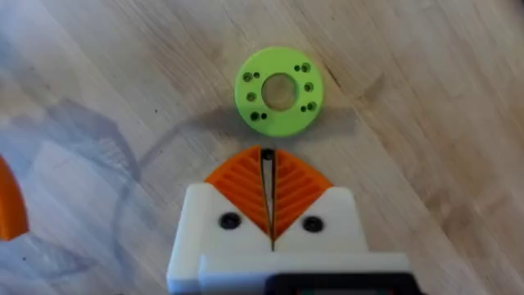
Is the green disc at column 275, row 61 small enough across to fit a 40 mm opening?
No.
